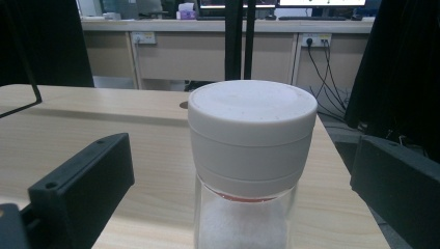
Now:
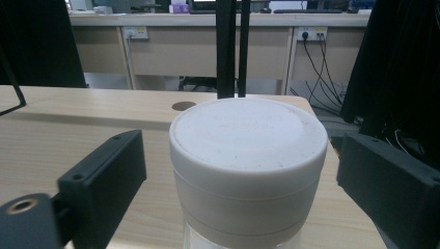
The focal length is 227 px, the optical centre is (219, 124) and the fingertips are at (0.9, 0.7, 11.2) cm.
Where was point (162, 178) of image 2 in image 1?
[170, 167]
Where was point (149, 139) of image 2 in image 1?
[158, 133]
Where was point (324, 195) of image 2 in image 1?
[323, 185]
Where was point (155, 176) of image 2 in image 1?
[163, 166]
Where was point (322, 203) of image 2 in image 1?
[321, 191]
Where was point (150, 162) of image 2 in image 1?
[159, 153]
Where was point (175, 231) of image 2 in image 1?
[184, 212]
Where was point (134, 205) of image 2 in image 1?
[144, 190]
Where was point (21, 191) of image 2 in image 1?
[38, 175]
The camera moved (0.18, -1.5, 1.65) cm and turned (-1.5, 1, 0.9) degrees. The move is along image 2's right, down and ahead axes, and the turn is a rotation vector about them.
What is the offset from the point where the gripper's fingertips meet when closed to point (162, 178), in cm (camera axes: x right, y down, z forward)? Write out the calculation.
Same point in image 1: (170, 167)
Lens distortion: small
Without the rotation = (170, 167) rotated by (1.5, -1, -0.9) degrees = (167, 162)
Disparity in y = 162 - 178 = -16 px
Pixels from centre = 162 - 124 = 38 px
Depth = (focal length * move down - pixels from centre * move ahead) / disparity = (227 * (-1.5) - 38 * 1.65) / (-16) = (-340.5 - 62.7) / (-16) = -403.2 / (-16) = 25.2 cm
Right of the camera = (x - centre x) * depth / focal length = (162 - 219) * 25.2 / 227 = -6.3 cm
Down from the camera = (y - centre y) * depth / focal length = (178 - 124) * 25.2 / 227 = 6.0 cm
From the fingertips = (right, down, depth) - fingertips = (-6.3, 6.0, 25.2) - (0.9, 0.7, 11.2) = (-7.2, 5.3, 14.0) cm
Between the fingers? no
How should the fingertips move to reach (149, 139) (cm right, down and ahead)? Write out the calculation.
Same point in image 1: (158, 133)
Lens distortion: small
Without the rotation = (158, 133) rotated by (1.5, -1, -0.9) degrees = (154, 128)
Disparity in y = 128 - 139 = -11 px
Pixels from centre = 128 - 124 = 4 px
Depth = (focal length * move down - pixels from centre * move ahead) / disparity = (227 * (-1.5) - 4 * 1.65) / (-11) = (-340.5 - 6.6) / (-11) = -347.1 / (-11) = 31.6 cm
Right of the camera = (x - centre x) * depth / focal length = (149 - 219) * 31.6 / 227 = -9.7 cm
Down from the camera = (y - centre y) * depth / focal length = (139 - 124) * 31.6 / 227 = 2.1 cm
From the fingertips = (right, down, depth) - fingertips = (-9.7, 2.1, 31.6) - (0.9, 0.7, 11.2) = (-10.6, 1.4, 20.4) cm
Between the fingers? no
